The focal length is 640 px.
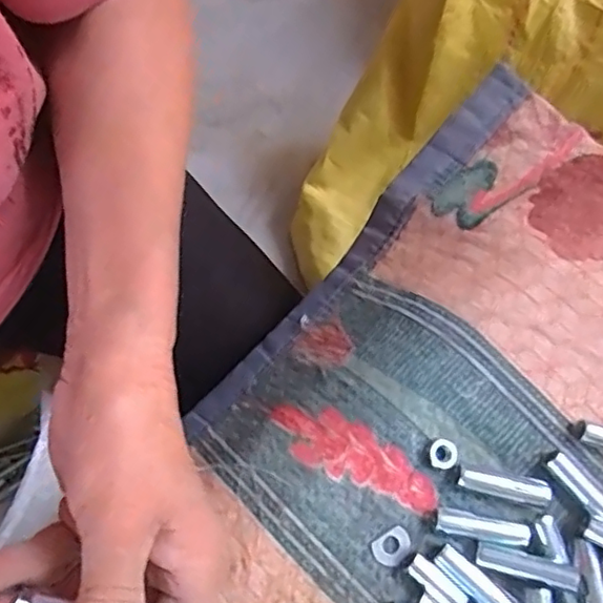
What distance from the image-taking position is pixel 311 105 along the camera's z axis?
2.869 ft

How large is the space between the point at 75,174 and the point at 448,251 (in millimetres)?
198

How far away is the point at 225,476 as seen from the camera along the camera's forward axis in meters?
0.311

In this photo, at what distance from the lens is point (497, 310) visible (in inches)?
12.79

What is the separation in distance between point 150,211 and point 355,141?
0.499 m

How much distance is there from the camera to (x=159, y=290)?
0.264 meters

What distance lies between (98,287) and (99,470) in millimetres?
78

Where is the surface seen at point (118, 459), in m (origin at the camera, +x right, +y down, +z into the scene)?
(-0.067, 0.058, 0.230)

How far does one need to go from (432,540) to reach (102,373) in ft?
0.563

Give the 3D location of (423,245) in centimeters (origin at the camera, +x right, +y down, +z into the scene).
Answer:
(6.9, -3.2, 36.7)

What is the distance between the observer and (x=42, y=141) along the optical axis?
1.109 ft

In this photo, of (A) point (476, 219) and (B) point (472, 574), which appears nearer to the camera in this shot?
(B) point (472, 574)

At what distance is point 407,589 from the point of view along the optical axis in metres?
0.295

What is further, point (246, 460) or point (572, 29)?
point (572, 29)

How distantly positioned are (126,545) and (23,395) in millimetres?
524

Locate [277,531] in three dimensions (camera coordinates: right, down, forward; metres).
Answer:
(-0.011, 0.106, 0.294)

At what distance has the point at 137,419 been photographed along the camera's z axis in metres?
0.238

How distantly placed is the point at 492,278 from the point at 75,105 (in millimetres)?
223

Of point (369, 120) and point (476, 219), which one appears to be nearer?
point (476, 219)

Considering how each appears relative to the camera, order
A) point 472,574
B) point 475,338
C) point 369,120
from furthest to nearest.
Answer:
point 369,120
point 475,338
point 472,574

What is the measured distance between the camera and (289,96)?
2.898 feet

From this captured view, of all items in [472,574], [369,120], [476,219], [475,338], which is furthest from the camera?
[369,120]

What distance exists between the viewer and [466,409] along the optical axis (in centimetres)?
31.4
